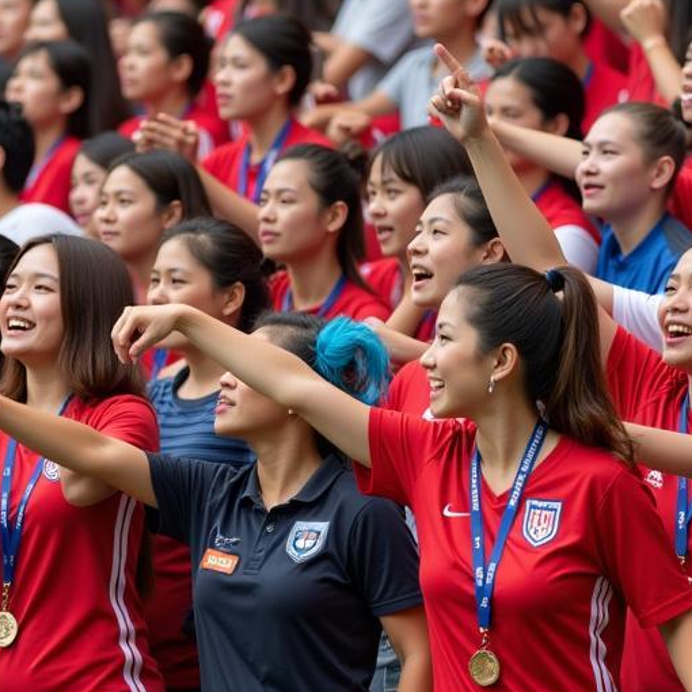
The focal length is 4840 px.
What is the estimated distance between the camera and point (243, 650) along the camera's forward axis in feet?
31.3

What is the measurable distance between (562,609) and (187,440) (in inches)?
92.9

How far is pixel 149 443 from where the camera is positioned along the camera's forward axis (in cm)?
1033

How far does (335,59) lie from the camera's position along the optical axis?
1682cm

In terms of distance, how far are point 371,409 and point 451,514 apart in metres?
0.47

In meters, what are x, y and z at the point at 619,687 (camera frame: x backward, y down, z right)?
(-9.08, 0.64, 0.51)

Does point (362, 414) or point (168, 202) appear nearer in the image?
point (362, 414)

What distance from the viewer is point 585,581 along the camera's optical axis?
8.66 metres

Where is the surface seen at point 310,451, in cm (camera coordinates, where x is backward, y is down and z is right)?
(-988, 21, -7)

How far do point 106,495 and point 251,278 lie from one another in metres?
1.11

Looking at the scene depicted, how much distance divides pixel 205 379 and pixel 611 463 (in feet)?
8.14

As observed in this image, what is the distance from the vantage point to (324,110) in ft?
50.0

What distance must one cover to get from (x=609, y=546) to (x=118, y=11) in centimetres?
1246

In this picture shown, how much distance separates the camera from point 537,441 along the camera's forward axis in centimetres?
891

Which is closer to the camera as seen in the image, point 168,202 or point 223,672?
point 223,672

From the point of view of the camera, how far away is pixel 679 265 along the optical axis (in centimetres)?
969

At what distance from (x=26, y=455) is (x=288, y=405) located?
127 centimetres

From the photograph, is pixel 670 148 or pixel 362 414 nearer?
pixel 362 414

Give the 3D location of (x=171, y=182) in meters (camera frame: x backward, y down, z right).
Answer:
(-12.50, -0.42, -0.45)

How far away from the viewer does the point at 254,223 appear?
525 inches

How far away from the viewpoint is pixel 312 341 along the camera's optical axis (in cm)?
996
